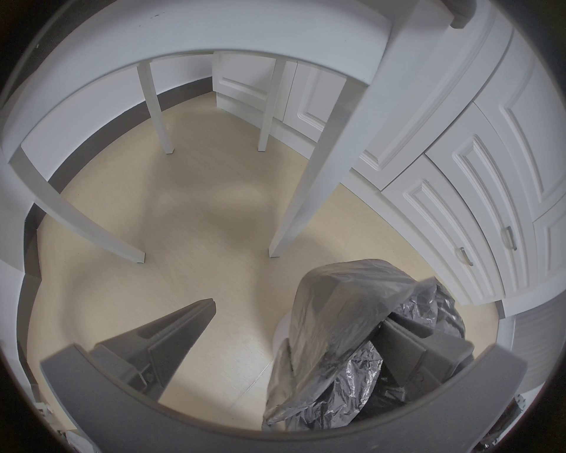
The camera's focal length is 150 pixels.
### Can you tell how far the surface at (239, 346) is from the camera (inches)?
The surface at (239, 346) sits 10.5 in from the camera.

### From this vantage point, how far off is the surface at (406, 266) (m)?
In camera coordinates, the surface at (406, 266) has a depth of 0.441 m.

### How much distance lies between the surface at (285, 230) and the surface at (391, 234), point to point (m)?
As the crow flies, the surface at (285, 230) to the surface at (391, 234) is 0.472 m.

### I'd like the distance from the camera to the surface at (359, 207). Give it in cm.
The surface at (359, 207) appears at a camera distance of 49.7 cm.

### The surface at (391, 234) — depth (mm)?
Looking through the camera, the surface at (391, 234) is about 483 mm away.

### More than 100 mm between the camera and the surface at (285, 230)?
Yes.

